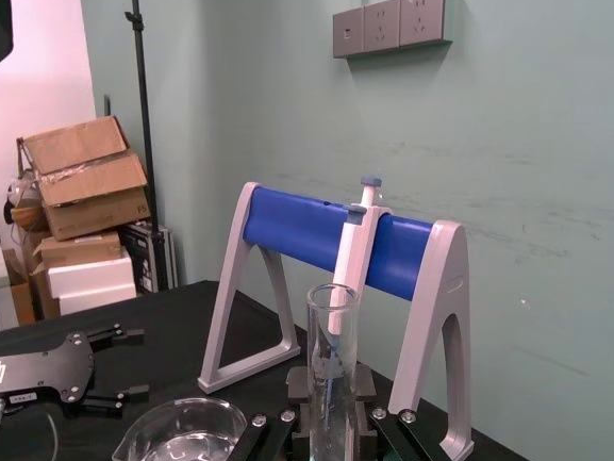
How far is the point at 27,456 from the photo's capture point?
442 mm

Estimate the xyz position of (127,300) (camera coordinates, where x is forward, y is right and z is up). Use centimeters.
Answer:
(83.9, -36.2, -14.2)

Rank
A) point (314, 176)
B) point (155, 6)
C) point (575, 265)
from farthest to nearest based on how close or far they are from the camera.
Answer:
point (155, 6), point (314, 176), point (575, 265)

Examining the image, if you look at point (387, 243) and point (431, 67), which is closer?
point (387, 243)

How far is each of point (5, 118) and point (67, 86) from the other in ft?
1.192

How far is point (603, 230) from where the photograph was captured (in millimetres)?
595

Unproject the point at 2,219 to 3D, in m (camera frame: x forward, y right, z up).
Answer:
(2.317, -1.704, 0.060)

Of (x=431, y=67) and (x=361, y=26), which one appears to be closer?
(x=431, y=67)

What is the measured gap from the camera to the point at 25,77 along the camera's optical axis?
2.248 m

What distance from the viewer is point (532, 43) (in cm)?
62.8

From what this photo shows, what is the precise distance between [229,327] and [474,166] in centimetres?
51.3

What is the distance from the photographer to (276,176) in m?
1.178

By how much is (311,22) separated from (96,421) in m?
0.898

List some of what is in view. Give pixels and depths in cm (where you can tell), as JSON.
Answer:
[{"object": "tube", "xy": [331, 363], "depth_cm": 14.7}, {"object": "beaker", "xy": [178, 438]}]

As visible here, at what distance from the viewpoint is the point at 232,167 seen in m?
1.351

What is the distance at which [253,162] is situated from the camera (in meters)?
1.253

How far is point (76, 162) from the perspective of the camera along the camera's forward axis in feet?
5.529

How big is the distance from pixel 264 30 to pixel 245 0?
0.410ft
